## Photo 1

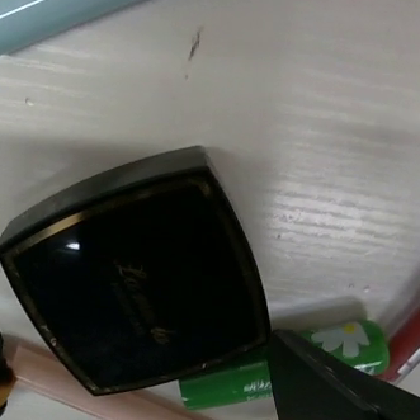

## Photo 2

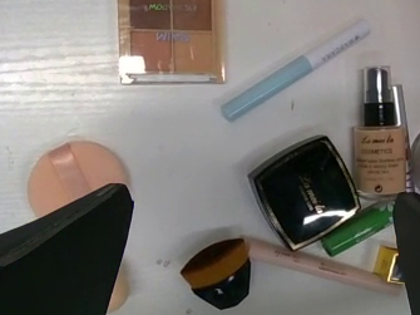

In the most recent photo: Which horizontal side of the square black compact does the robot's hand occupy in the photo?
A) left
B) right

A)

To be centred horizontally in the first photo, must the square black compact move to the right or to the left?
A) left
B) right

B)

